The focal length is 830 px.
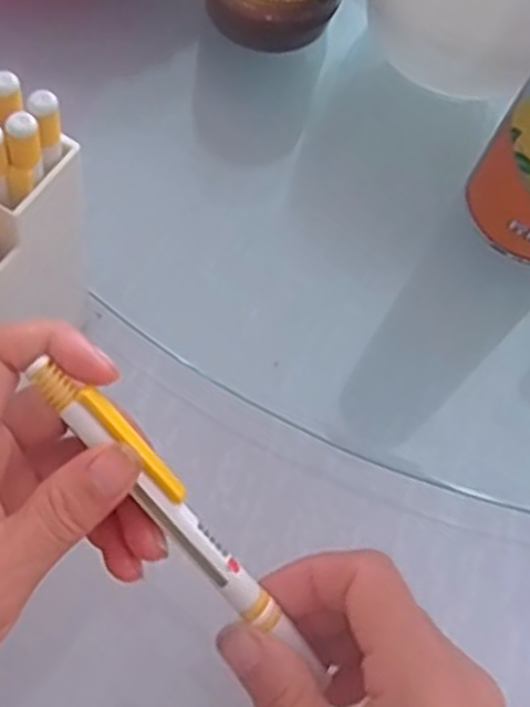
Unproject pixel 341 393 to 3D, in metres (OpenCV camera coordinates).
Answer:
(0.049, 0.024, 0.557)

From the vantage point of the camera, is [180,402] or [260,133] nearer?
[180,402]

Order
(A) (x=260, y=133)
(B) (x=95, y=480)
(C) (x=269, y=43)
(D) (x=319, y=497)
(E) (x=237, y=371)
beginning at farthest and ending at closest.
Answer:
(E) (x=237, y=371), (A) (x=260, y=133), (C) (x=269, y=43), (D) (x=319, y=497), (B) (x=95, y=480)

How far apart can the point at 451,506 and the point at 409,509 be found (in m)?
0.019

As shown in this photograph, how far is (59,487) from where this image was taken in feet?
0.835

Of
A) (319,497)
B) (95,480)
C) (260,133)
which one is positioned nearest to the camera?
(95,480)

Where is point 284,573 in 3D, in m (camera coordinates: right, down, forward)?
(0.006, 0.071, 0.287)

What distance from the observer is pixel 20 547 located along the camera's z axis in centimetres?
24.7

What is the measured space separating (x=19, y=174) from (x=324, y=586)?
0.162m

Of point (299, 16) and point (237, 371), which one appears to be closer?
point (299, 16)

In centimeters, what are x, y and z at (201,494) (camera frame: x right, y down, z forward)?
(-2.8, 5.9, 36.6)

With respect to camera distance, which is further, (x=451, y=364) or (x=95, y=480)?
(x=451, y=364)

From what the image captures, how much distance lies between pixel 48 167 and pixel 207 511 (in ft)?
0.551

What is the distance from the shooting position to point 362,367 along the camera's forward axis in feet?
1.793

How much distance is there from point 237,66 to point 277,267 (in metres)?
0.133

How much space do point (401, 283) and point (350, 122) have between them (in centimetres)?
10.4

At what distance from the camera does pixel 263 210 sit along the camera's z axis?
53.6cm

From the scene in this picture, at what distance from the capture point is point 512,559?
0.380 metres

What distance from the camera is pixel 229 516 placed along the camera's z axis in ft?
1.197

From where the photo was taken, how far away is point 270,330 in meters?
0.557

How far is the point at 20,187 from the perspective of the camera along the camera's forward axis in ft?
0.842

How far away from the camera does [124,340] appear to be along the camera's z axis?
389mm

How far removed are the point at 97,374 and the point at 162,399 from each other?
0.120 metres
